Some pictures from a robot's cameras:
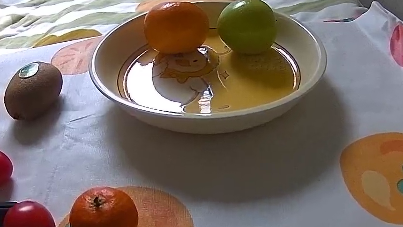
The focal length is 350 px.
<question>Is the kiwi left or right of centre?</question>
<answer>left</answer>
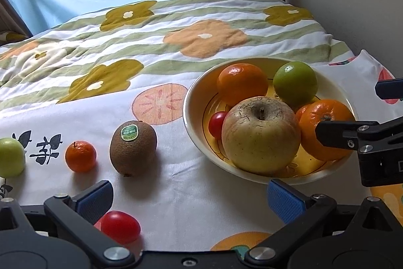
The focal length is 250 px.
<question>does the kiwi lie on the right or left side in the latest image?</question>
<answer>left</answer>
